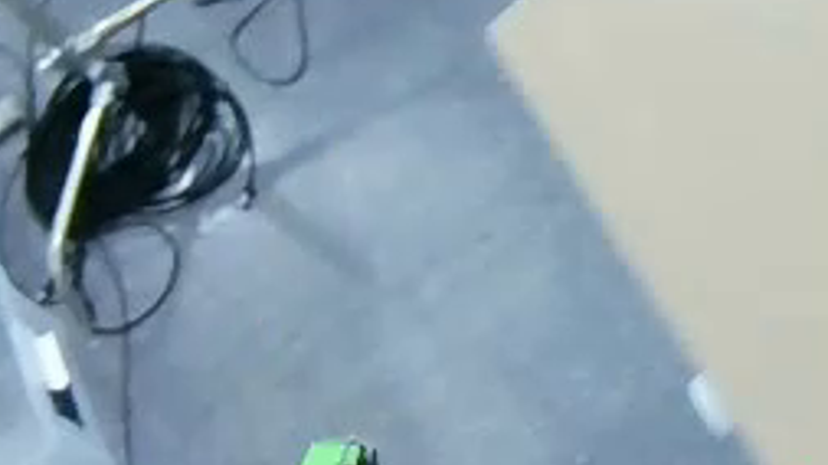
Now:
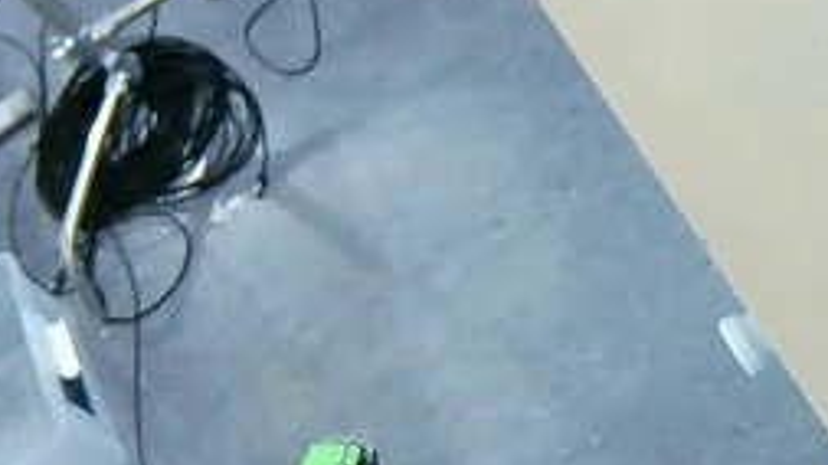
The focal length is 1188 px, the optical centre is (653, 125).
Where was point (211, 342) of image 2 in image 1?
[199, 353]
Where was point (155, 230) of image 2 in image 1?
[143, 241]
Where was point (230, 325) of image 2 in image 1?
[218, 338]
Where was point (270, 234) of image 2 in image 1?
[256, 245]
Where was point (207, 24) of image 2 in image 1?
[194, 32]
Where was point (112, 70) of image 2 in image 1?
[99, 80]
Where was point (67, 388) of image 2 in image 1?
[55, 400]
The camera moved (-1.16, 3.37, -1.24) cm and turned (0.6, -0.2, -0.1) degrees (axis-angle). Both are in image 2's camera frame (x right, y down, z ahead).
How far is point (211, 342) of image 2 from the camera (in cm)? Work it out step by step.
Match in image 1: (199, 353)
Lens distortion: too large to triangulate
Depth ≈ 165.5 cm
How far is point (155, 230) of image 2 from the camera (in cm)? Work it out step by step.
Match in image 1: (143, 241)
Lens distortion: too large to triangulate
Depth ≈ 179.3 cm
